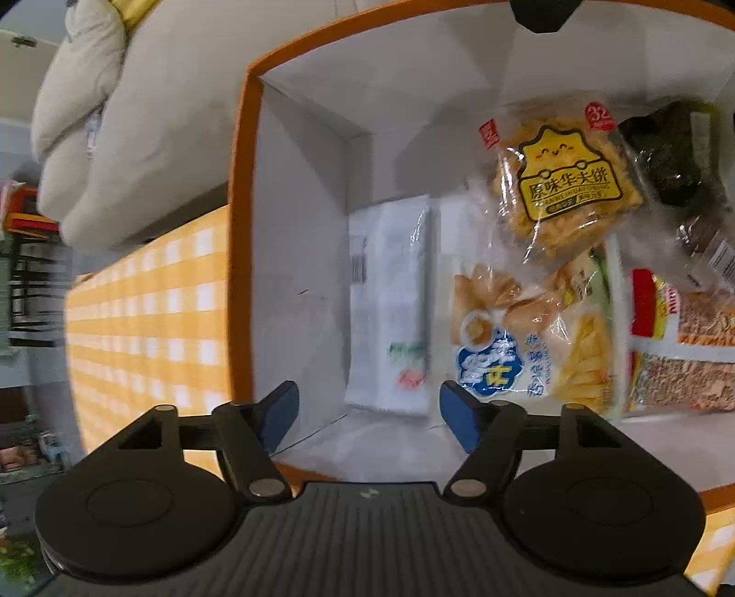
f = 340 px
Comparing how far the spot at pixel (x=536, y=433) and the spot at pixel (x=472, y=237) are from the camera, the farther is the spot at pixel (x=472, y=237).
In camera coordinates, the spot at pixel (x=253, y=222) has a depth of 0.16 m.
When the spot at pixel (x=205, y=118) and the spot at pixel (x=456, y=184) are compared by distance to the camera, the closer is the spot at pixel (x=456, y=184).
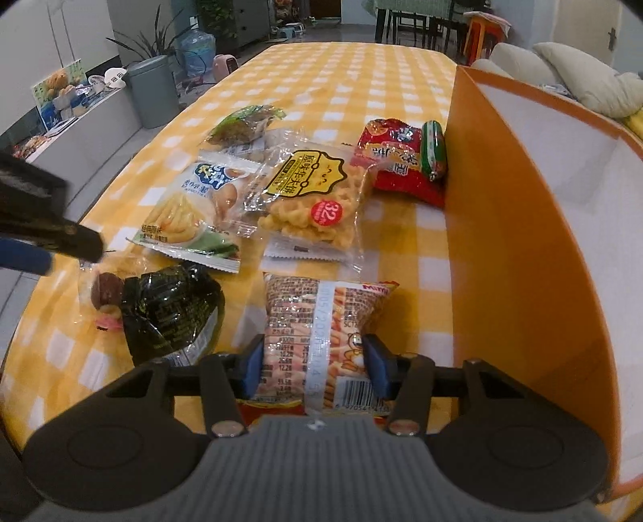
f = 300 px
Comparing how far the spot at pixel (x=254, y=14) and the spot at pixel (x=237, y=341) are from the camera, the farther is the spot at pixel (x=254, y=14).
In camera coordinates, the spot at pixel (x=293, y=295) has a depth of 0.15 m.
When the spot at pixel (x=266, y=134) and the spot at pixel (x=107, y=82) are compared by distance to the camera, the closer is the spot at pixel (x=266, y=134).
